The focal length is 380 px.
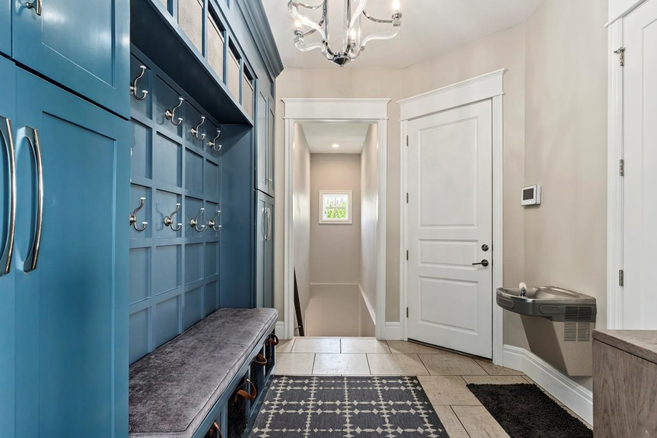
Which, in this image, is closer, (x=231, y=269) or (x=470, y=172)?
(x=231, y=269)

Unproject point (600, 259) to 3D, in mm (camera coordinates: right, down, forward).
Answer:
(1502, 223, 2049)

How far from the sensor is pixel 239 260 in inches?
103

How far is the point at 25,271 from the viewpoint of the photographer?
67cm

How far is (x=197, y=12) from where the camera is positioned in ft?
5.49

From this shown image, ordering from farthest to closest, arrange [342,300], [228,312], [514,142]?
[342,300] > [514,142] > [228,312]

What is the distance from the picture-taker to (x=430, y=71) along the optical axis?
3577mm

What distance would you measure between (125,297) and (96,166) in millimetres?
340

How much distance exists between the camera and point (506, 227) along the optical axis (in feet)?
10.0

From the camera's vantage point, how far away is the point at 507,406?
2.30 metres

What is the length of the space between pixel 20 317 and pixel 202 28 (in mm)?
1468

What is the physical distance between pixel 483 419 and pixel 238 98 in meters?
2.40

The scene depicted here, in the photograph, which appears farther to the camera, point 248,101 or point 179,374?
point 248,101

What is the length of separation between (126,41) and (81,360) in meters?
0.78

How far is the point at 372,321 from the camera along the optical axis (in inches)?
206

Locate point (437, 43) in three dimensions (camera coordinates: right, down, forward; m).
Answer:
(0.95, -1.54, 3.31)

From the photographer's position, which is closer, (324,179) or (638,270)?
(638,270)

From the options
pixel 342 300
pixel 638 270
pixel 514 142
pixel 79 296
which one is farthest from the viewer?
pixel 342 300

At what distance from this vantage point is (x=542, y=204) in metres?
2.68

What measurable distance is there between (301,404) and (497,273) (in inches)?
73.5

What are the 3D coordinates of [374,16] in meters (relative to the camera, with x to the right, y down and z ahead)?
(0.35, -1.55, 2.92)

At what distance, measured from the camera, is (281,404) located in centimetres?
234

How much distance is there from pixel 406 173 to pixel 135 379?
9.56 feet
